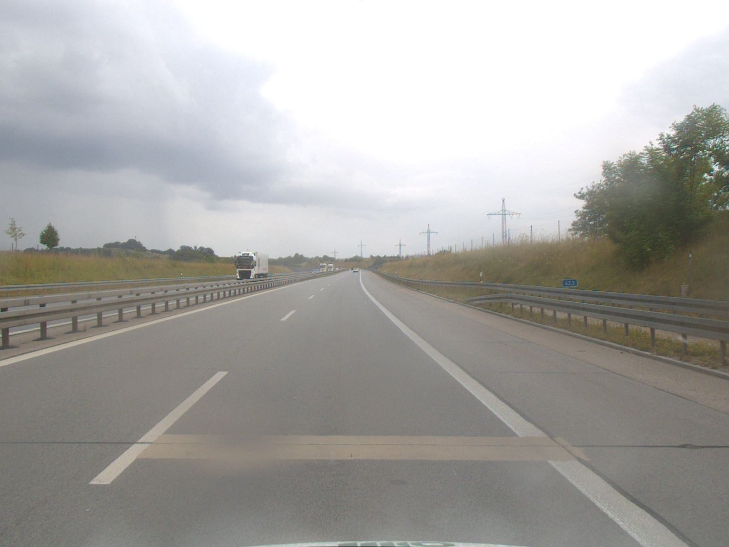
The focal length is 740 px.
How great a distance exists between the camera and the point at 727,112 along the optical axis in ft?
75.6

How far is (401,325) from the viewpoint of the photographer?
70.1ft

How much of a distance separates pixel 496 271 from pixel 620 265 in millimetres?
15132

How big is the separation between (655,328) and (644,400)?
22.1 feet

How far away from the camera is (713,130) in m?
23.4

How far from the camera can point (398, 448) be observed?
6354mm

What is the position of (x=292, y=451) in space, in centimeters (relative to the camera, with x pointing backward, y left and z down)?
(-631, 62, 145)

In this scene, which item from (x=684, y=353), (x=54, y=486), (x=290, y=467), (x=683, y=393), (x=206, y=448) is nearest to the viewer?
(x=54, y=486)

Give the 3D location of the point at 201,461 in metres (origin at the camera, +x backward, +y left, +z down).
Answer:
(-5.87, 1.31, 1.43)

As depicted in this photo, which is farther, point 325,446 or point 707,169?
point 707,169

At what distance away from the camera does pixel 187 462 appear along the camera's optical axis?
5.86 metres

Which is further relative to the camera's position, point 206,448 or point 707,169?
point 707,169

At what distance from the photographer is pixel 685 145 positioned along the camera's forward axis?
26.4m

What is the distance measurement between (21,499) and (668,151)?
1026 inches

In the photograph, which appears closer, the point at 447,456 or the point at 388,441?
the point at 447,456

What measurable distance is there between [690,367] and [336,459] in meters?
8.39

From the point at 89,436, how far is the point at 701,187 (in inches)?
1007

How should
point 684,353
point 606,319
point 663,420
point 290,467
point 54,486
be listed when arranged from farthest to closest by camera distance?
point 606,319, point 684,353, point 663,420, point 290,467, point 54,486

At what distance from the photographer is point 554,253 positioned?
3940cm

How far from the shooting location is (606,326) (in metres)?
17.4

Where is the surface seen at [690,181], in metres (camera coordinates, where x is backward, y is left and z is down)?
(-26.53, -11.72, -3.15)

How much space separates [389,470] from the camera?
234 inches

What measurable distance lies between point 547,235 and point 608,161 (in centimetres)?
1263
